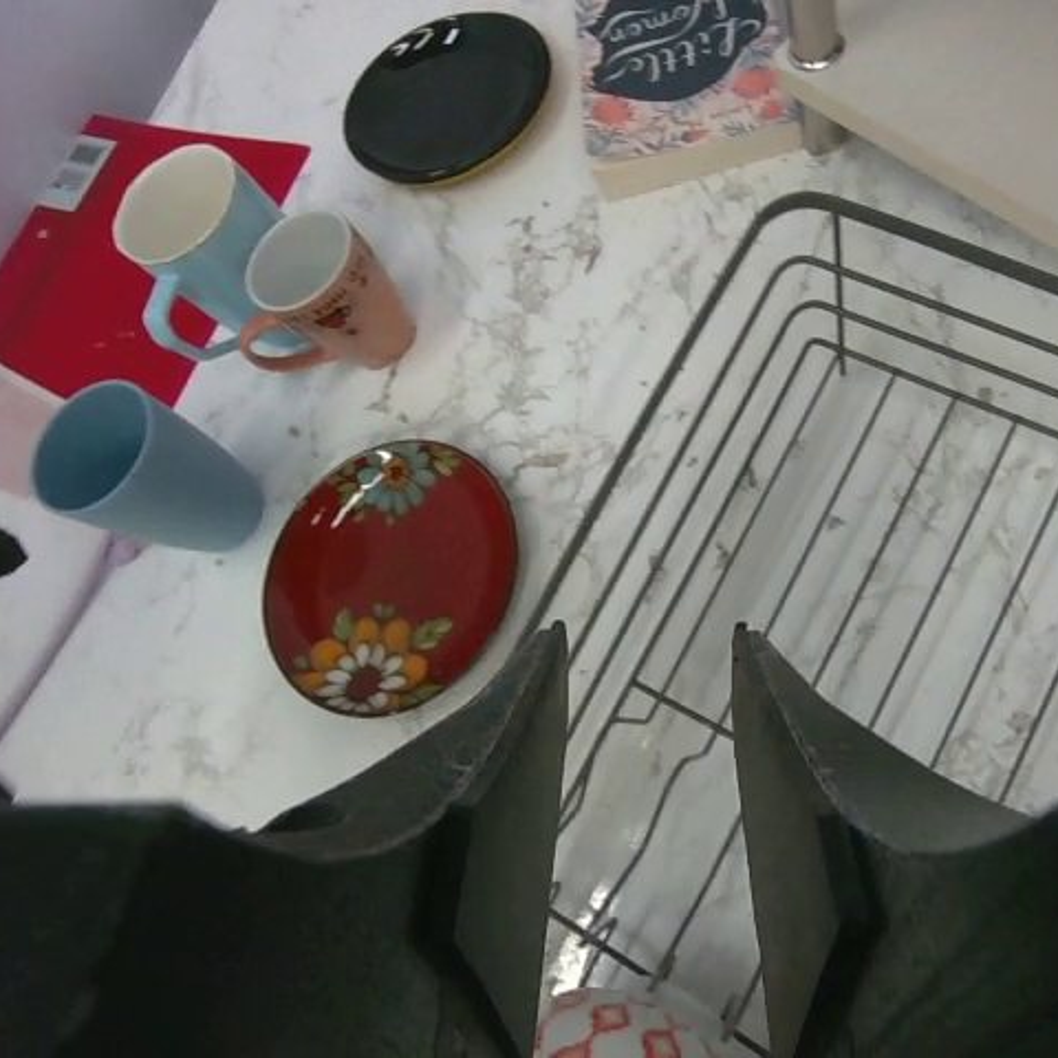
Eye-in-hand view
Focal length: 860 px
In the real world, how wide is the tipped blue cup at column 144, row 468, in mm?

~72 millimeters.

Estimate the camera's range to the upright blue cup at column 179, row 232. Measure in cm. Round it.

~49 centimeters.

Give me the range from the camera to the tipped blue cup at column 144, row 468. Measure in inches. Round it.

~17 inches.

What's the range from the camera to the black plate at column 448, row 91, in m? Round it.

~0.60 meters.

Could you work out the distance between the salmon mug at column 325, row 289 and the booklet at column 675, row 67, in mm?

~259 millimeters.

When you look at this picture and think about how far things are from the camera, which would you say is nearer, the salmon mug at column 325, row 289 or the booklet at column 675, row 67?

The salmon mug.

